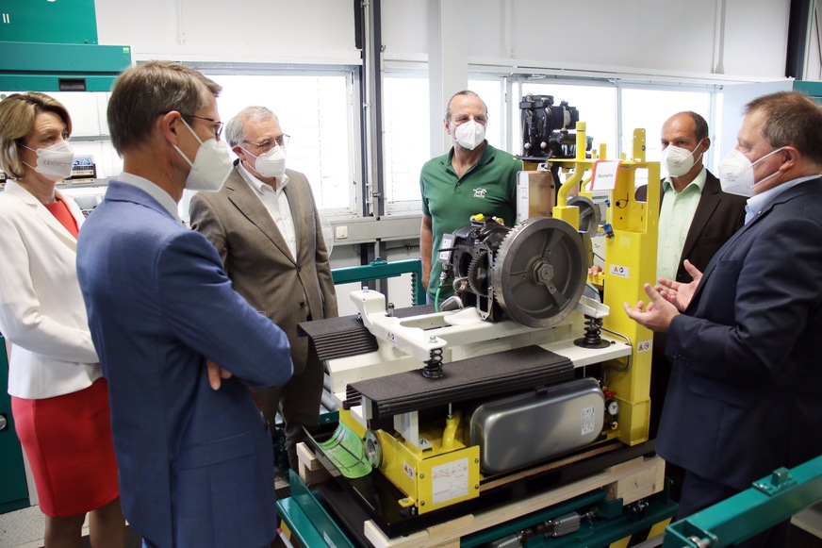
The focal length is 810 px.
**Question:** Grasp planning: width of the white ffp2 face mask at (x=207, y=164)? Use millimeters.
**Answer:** Roughly 95 millimeters.

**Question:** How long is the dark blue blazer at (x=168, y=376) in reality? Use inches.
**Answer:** Roughly 30 inches.

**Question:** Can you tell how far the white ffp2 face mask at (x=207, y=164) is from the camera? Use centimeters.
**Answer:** Roughly 175 centimeters.

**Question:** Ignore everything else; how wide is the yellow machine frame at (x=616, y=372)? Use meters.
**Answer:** Roughly 0.74 meters.

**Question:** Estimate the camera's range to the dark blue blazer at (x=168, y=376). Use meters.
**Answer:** Roughly 1.63 meters.

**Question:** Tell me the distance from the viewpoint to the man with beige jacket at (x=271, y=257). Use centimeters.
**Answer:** Roughly 267 centimeters.

